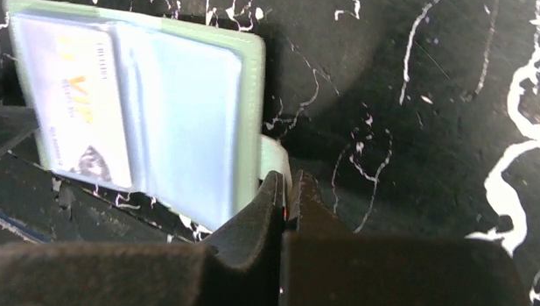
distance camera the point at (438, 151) ~15.4 centimeters
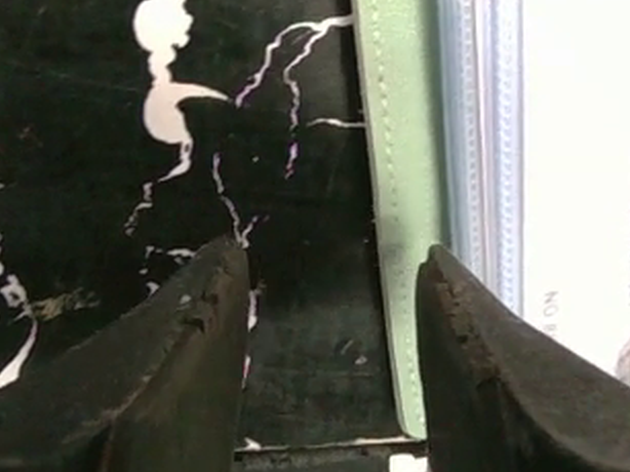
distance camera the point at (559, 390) ~8.6 centimeters
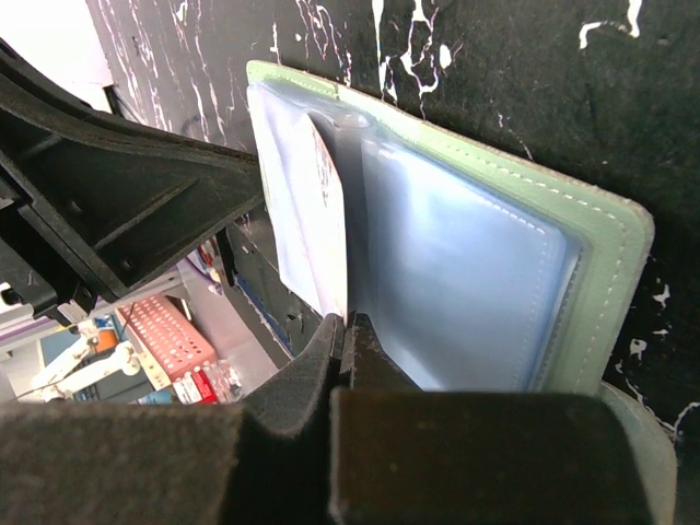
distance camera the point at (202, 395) ~64.5 centimeters
